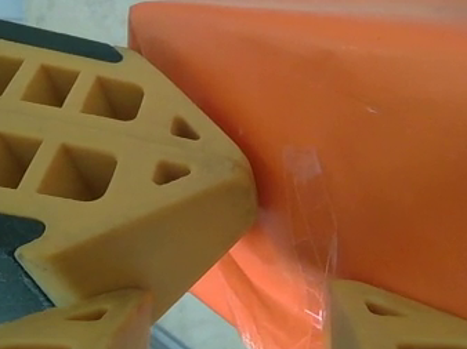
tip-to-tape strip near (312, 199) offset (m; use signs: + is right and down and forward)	0.013, -0.017, 0.008
